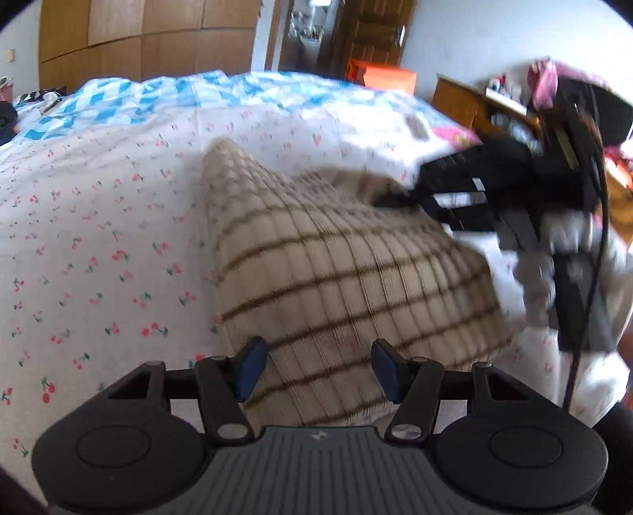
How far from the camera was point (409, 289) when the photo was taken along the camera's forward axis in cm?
15.9

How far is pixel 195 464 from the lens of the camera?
0.153ft

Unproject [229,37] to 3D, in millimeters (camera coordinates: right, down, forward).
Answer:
(-642, -1709, 1532)

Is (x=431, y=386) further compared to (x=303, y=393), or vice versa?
(x=303, y=393)

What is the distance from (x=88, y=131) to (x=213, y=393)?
0.61 metres

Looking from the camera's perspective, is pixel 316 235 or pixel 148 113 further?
pixel 148 113

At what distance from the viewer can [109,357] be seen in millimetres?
147

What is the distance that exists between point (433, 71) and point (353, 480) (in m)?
2.52

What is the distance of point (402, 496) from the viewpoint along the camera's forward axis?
41mm

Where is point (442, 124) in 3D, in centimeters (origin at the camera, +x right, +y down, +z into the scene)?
(37.8, -45.9, 76.2)

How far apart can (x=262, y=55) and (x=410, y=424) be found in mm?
2747

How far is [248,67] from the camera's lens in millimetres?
1795

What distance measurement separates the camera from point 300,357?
0.14 meters

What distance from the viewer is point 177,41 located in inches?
54.12

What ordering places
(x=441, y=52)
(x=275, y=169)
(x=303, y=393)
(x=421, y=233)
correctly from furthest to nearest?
(x=441, y=52), (x=275, y=169), (x=421, y=233), (x=303, y=393)

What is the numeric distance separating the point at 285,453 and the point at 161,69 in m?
2.33

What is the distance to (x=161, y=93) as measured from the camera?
0.59m

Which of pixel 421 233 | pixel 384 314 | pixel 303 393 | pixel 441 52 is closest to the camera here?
pixel 303 393

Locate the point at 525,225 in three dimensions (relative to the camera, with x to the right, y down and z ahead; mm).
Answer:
(145, -35, 169)

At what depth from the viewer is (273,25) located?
1949 mm

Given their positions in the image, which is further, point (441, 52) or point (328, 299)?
point (441, 52)

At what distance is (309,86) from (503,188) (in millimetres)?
754

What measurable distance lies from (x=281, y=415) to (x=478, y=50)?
92.04 inches
